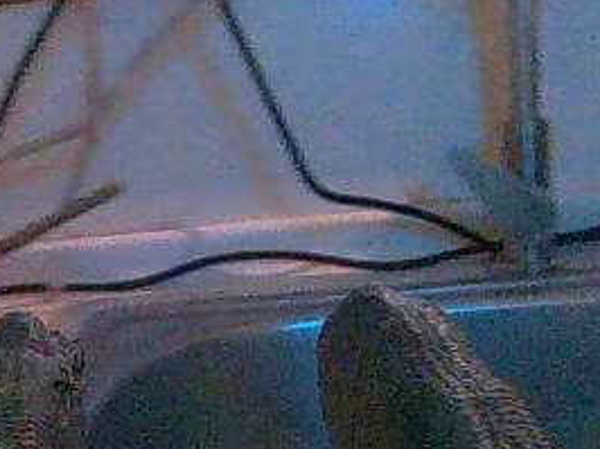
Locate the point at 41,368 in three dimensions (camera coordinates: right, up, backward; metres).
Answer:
(-0.025, -0.014, -0.086)

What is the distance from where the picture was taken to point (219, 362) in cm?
48.7

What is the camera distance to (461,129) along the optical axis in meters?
0.58

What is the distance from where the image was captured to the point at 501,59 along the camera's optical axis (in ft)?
1.88

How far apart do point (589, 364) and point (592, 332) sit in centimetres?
1.7

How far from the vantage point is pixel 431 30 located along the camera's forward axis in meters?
0.57

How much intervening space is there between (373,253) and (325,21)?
14.4 centimetres

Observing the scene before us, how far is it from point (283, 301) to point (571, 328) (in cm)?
15.5

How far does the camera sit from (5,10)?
551mm

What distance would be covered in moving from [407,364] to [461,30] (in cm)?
50.6

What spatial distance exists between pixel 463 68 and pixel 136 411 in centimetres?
28.8

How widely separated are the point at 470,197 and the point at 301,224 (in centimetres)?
10.5

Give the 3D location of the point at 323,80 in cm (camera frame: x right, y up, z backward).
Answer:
(1.2, 8.7, -57.2)

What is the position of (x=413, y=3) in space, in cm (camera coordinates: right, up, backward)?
(6.4, 13.0, -56.6)

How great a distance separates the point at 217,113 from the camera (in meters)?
0.57

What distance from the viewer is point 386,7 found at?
0.57 meters

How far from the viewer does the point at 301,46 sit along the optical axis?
1.863ft

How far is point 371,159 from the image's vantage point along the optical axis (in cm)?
58.4
